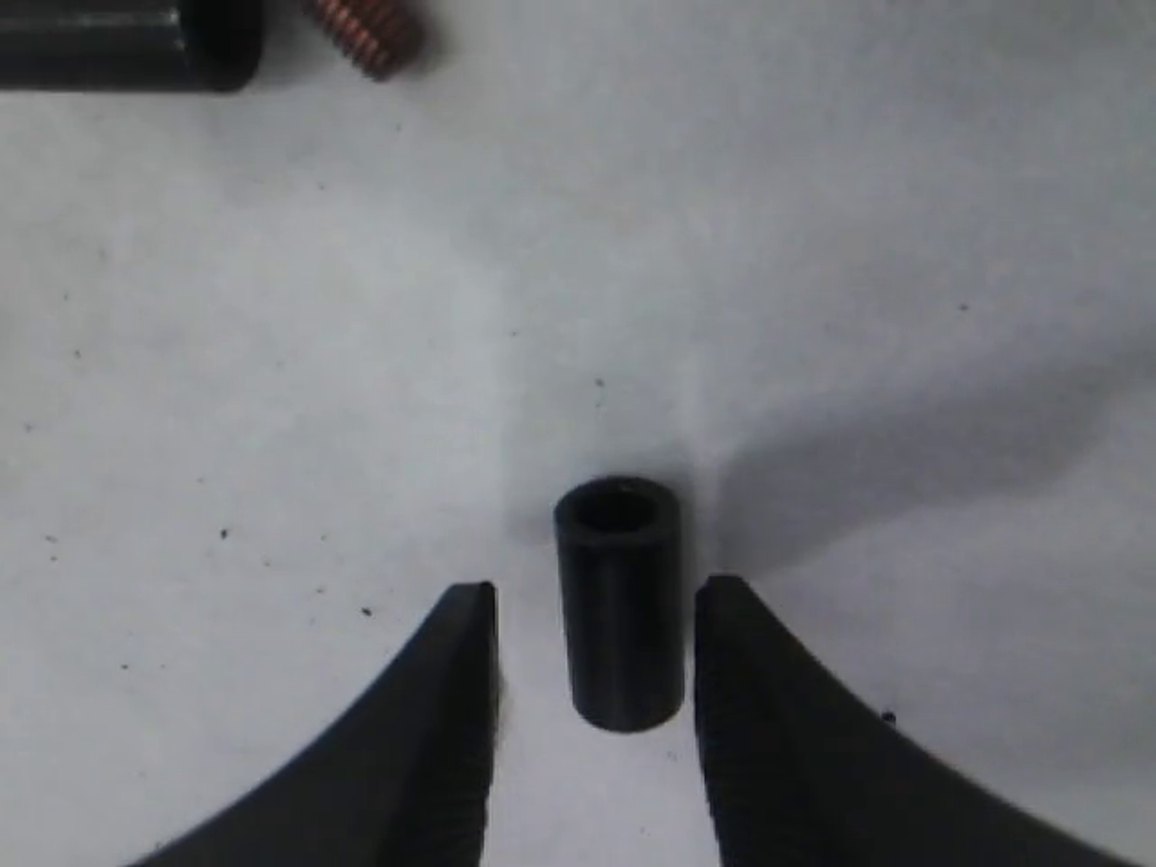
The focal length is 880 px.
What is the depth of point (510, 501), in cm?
13.9
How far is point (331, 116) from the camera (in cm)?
11.8
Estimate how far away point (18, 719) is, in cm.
18.5
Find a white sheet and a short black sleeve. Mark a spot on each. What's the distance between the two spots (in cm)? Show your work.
White sheet: at (866, 271), depth ≈ 11.4 cm
Short black sleeve: at (625, 624), depth ≈ 12.4 cm
Difference across the image ≈ 5.7 cm
Depth difference = 12.4 - 11.4 = 1.0 cm
Distance = √(difference across the image² + depth difference²) = √(5.7² + 1.0²) = 5.8 cm
